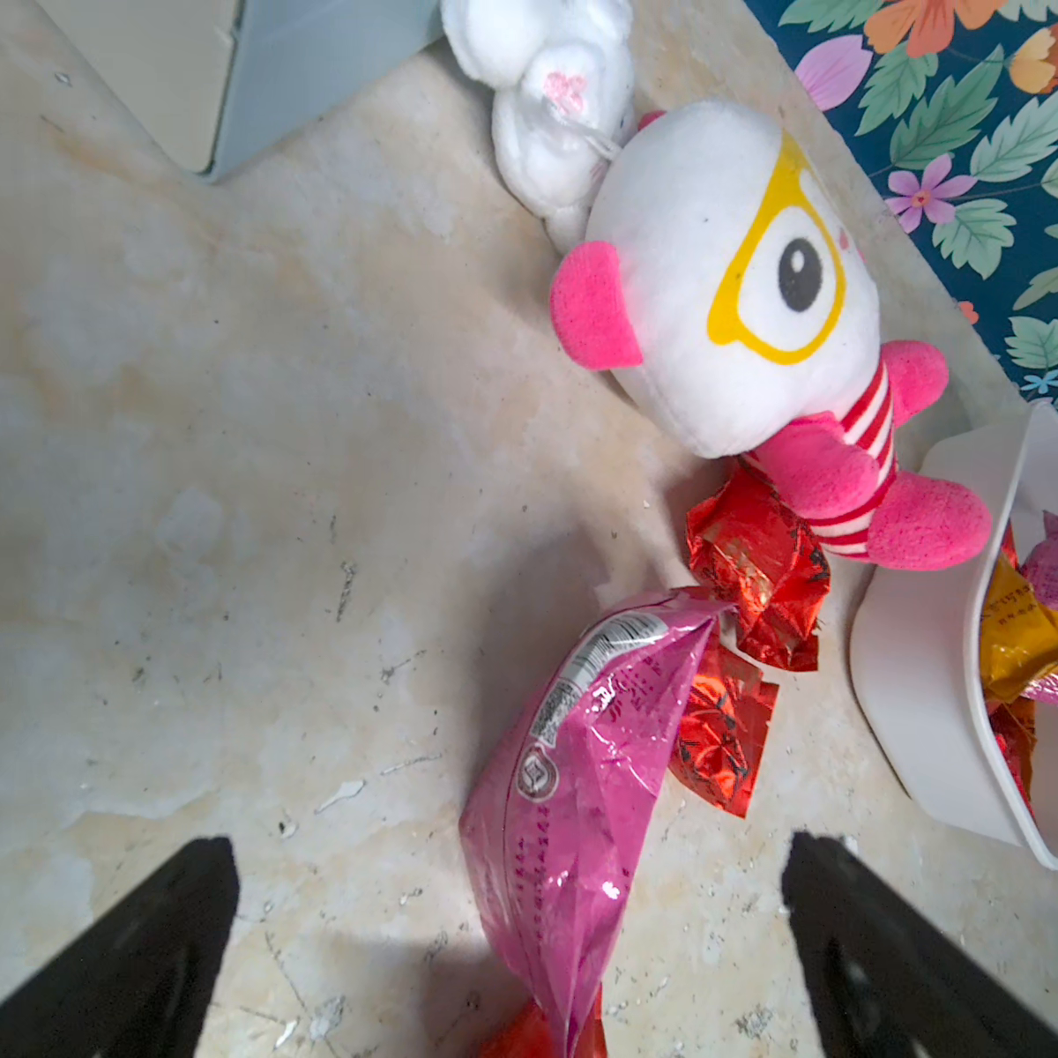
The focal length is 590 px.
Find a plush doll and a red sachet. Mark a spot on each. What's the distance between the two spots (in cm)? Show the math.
Plush doll: pixel (718, 295), depth ~ 17.8 cm
Red sachet: pixel (758, 560), depth ~ 24.2 cm
Gap in the image plane ~ 8.6 cm
Depth gap = 24.2 - 17.8 = 6.4 cm
Distance = sqrt(gap in the image plane**2 + depth gap**2) = sqrt(8.6**2 + 6.4**2) = 10.7 cm
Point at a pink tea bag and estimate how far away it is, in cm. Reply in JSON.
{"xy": [570, 784], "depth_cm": 16.5}
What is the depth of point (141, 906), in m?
0.074
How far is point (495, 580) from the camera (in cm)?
20.7
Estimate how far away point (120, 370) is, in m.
0.152
